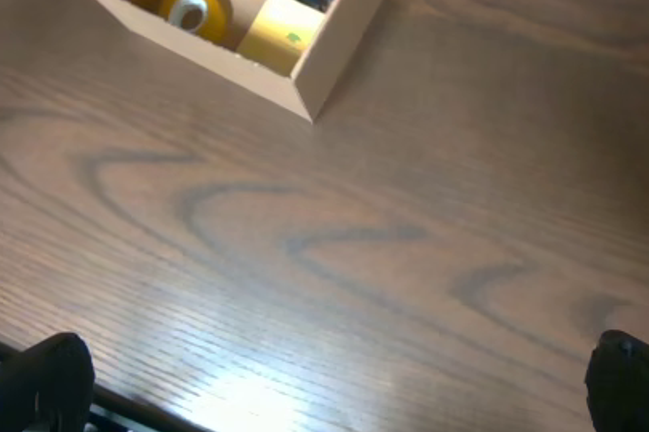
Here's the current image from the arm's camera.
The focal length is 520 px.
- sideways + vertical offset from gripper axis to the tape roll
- 0.125 m to the left and 0.019 m up should do it.
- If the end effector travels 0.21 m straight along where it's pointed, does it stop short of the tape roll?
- Yes
